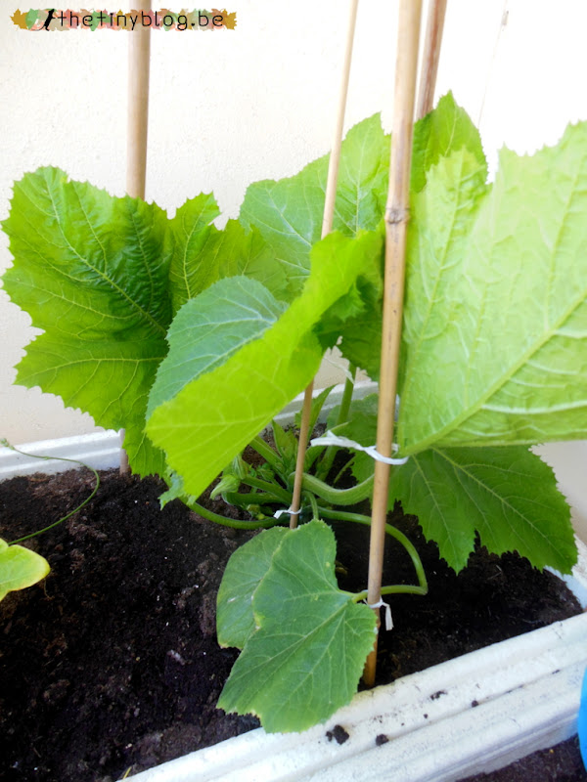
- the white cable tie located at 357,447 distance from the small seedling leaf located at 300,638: 12.8 centimetres
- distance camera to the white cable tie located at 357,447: 43.1 centimetres
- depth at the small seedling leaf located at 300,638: 44.7 centimetres
